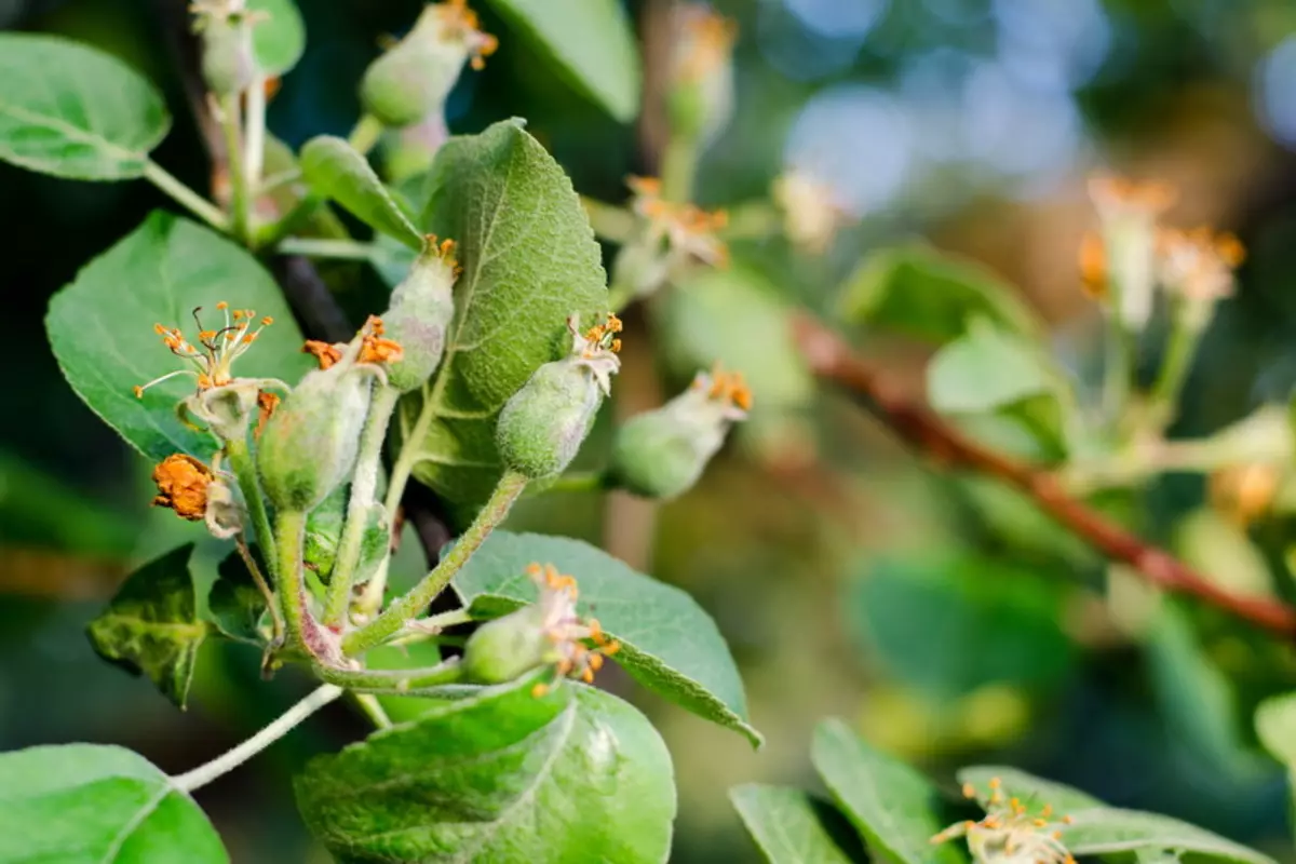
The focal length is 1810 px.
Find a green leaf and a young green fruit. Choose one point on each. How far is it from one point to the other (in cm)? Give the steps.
Green leaf: pixel (500, 296), depth ≈ 16.8 cm
Young green fruit: pixel (322, 426), depth ≈ 15.3 cm
Offset across the image ≈ 1.8 cm
Depth offset = 16.8 − 15.3 = 1.5 cm
Distance = √(offset across the image² + depth offset²) = √(1.8² + 1.5²) = 2.3 cm
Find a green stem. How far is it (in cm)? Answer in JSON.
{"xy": [361, 501], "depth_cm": 16.5}
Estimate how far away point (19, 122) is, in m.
0.193
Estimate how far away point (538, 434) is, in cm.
16.0
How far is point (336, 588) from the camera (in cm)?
16.2
